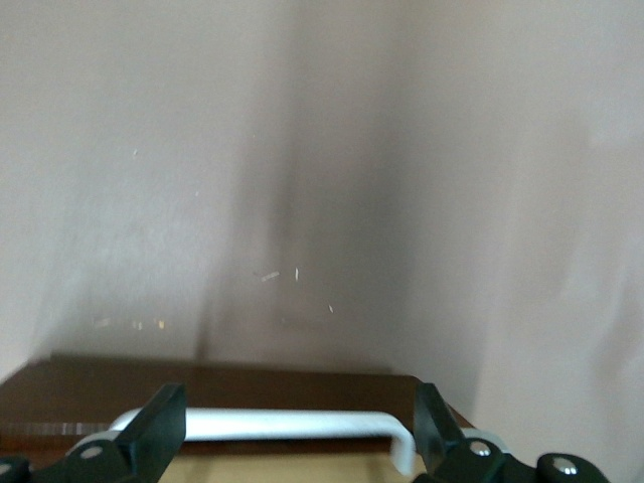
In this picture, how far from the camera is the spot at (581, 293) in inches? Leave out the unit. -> 17.5
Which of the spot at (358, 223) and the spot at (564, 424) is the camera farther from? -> spot at (564, 424)
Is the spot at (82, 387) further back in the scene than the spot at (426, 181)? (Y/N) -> N
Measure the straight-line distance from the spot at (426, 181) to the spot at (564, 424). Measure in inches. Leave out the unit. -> 13.3
